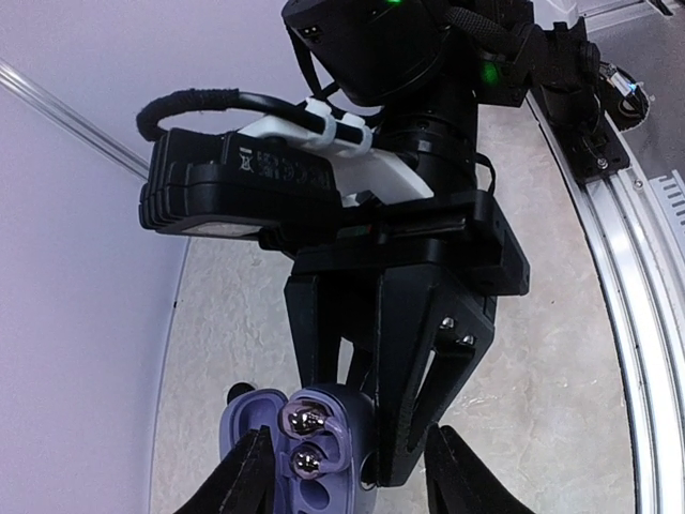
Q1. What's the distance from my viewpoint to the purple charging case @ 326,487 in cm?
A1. 11.0

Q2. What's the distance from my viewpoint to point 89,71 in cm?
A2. 53.2

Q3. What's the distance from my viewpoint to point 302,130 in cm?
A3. 9.7

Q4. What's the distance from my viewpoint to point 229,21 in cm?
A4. 49.2

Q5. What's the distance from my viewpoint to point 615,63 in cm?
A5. 36.8

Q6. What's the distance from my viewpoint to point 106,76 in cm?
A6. 54.9

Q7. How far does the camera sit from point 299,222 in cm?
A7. 9.9

